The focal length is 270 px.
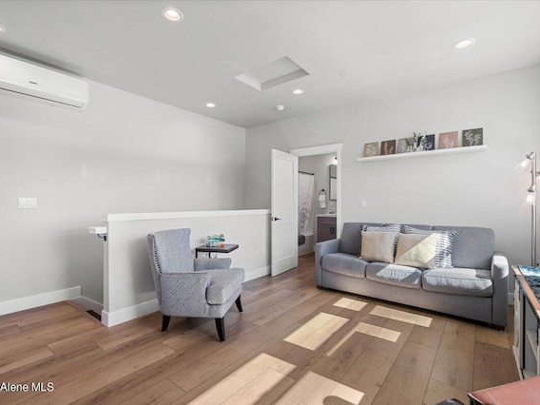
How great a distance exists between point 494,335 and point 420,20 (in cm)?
282

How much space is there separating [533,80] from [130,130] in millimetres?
4978

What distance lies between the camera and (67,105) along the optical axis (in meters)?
3.00

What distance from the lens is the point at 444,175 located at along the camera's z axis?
364 centimetres

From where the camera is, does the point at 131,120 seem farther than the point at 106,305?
Yes

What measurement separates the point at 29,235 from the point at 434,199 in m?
4.95

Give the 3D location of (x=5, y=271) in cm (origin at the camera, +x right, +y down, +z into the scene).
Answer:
(-283, 74, 283)

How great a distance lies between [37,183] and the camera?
3024 millimetres

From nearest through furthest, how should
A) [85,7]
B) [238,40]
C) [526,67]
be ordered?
[85,7]
[238,40]
[526,67]

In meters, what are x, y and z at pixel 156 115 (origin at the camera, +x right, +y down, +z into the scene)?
(-1.74, -1.33, 4.14)

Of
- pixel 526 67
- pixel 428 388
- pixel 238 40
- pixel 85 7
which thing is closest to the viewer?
pixel 428 388

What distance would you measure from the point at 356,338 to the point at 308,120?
11.7 ft

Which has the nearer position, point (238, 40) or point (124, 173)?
point (238, 40)

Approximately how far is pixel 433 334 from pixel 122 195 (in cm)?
395

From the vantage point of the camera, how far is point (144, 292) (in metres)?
2.90

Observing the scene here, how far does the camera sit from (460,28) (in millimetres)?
2452

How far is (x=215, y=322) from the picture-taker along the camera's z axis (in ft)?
8.34

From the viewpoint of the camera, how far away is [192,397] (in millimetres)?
1635

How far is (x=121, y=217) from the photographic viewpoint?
266 centimetres

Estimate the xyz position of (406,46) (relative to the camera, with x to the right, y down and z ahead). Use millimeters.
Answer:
(1318, -1515, 2705)

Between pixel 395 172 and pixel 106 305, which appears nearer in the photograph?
pixel 106 305

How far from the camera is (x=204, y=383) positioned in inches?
69.9

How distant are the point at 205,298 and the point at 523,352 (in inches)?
88.1
